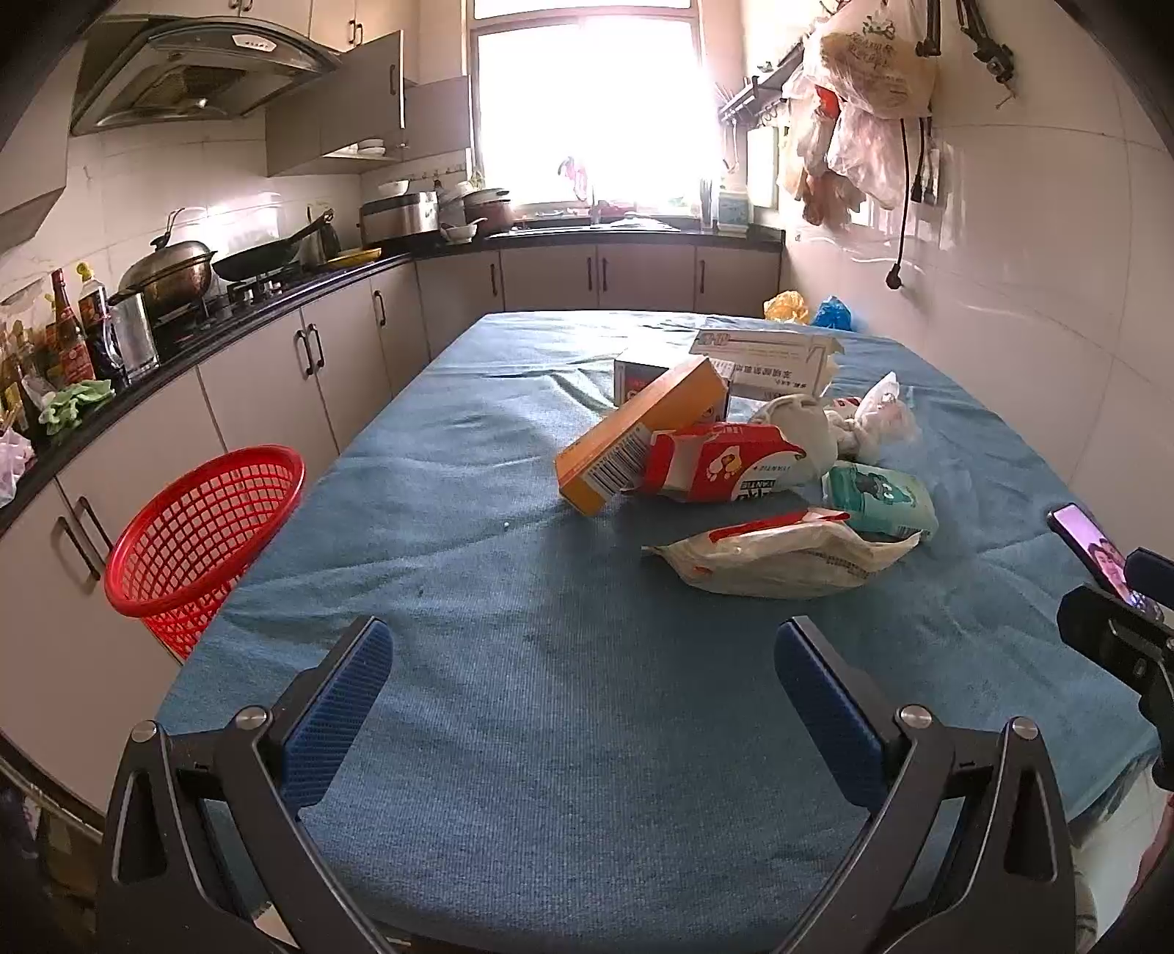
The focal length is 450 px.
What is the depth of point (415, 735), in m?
0.145
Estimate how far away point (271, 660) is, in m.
0.165
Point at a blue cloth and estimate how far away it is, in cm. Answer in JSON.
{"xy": [585, 759], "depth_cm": 14.0}
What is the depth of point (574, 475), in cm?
23.1
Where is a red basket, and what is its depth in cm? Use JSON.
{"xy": [197, 518], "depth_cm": 32.2}
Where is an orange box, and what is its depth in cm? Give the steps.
Position in the image: (605, 461)
Opposite edges: (564, 496), (719, 376)
Size in the image = sqrt((719 - 564)**2 + (496 - 376)**2) = 196 px
Actual size ~ 10.1 cm
Distance from the camera = focal length * actual size / size in the image = 450 * 10.1 / 196 = 23.2 cm
